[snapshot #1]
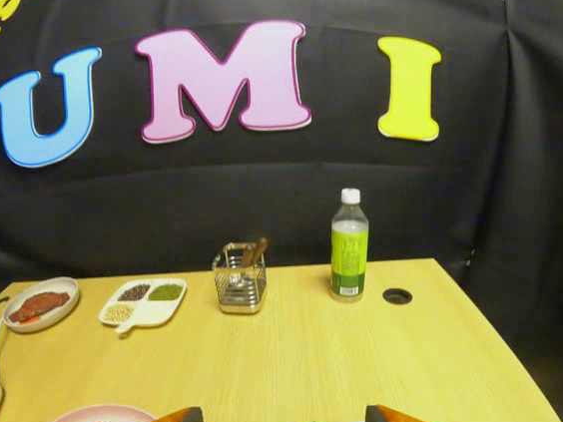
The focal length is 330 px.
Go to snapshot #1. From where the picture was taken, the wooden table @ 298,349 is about 42.3 centimetres away.
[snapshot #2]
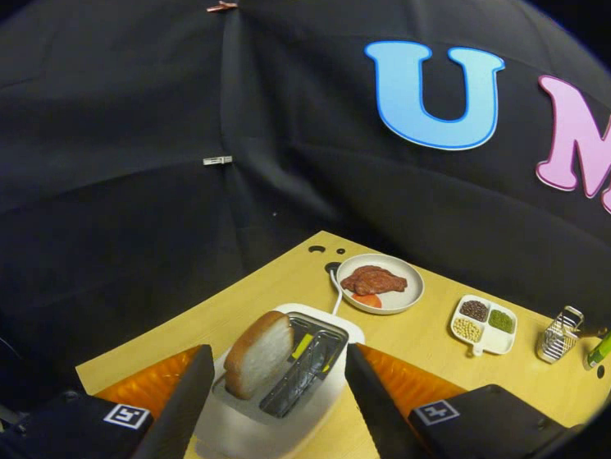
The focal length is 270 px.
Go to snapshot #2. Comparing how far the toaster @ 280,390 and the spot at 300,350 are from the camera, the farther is the spot at 300,350.
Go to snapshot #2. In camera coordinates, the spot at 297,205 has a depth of 91.3 centimetres.
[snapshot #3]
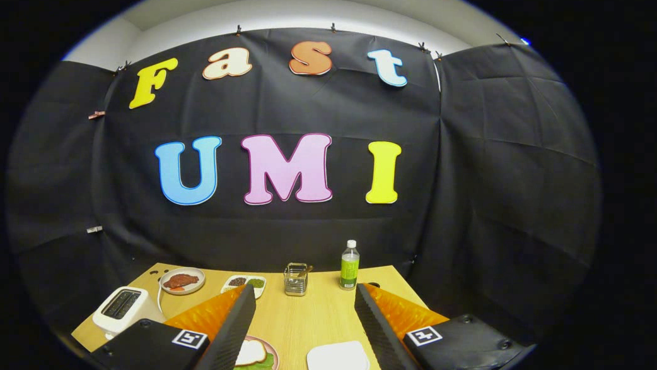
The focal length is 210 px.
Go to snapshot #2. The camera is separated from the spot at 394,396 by 8.3 centimetres.
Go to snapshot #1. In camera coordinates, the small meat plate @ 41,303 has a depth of 56.1 centimetres.
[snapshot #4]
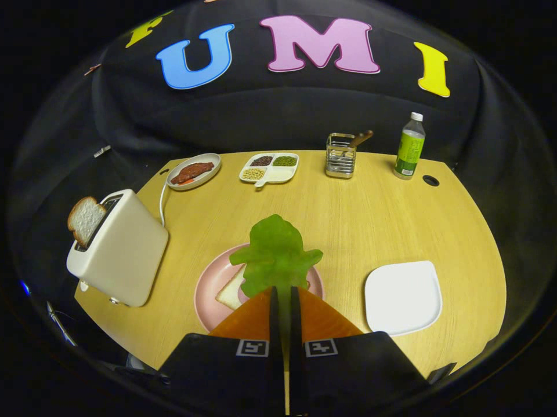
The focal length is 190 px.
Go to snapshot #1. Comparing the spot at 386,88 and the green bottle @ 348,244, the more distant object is the spot at 386,88.
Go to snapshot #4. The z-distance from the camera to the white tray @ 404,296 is 21.3 centimetres.
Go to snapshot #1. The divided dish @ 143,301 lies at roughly 55.2 centimetres from the camera.
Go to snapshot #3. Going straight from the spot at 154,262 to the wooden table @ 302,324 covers 89.3 centimetres.
